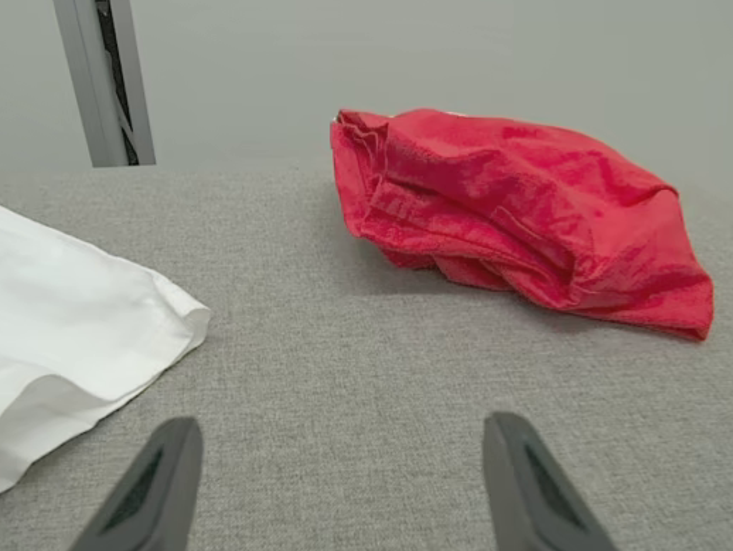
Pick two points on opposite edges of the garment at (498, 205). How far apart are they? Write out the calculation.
Physical size ~ 15.3 cm
Opposite edges: (336, 170), (691, 247)
Size in the image = sqrt((691 - 336)**2 + (247 - 170)**2) = 363 px
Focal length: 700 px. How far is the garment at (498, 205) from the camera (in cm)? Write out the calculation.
Distance = focal length * physical size / size in the image = 700 * 15.3 / 363 = 29.5 cm
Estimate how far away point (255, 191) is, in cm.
40.1
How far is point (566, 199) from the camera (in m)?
0.27
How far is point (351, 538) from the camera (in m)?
0.20
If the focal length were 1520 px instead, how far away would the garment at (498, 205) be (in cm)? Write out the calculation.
Distance = focal length * physical size / size in the image = 1520 * 15.3 / 363 = 64.1 cm
